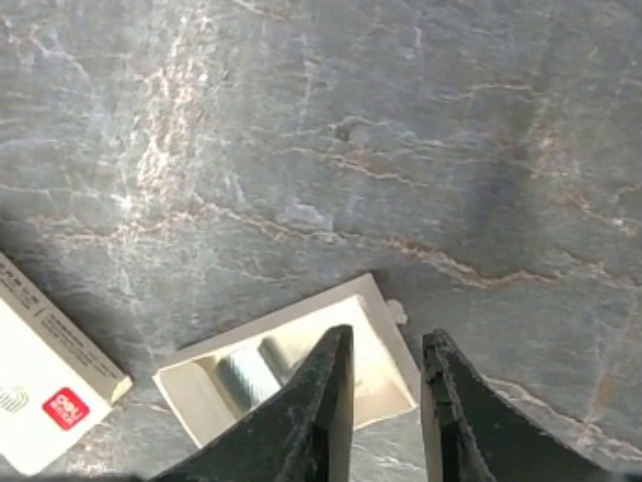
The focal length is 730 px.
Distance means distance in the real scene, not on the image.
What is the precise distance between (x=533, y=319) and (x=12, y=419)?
12.2 cm

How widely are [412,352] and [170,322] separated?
0.059 m

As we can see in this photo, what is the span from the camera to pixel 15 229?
0.179m

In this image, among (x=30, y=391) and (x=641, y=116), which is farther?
(x=30, y=391)

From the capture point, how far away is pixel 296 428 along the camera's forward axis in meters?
0.094

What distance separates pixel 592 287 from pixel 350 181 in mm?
60

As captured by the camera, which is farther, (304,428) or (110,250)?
(110,250)

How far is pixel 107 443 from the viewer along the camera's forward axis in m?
0.193

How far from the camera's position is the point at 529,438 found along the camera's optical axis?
88 mm

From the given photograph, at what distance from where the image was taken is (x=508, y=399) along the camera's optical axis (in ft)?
0.562

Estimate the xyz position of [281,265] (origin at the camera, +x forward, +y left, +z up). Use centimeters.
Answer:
(17.1, 0.9, -0.6)

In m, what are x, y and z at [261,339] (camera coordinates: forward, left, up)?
(0.175, 0.014, -0.023)

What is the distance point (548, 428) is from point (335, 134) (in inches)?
3.43

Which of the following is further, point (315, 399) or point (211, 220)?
point (211, 220)

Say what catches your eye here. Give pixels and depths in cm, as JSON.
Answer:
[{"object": "small white tray", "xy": [378, 367], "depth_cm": 16.8}]

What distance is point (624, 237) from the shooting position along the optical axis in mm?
156

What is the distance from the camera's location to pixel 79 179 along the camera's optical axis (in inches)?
6.79

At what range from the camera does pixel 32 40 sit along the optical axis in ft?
0.541
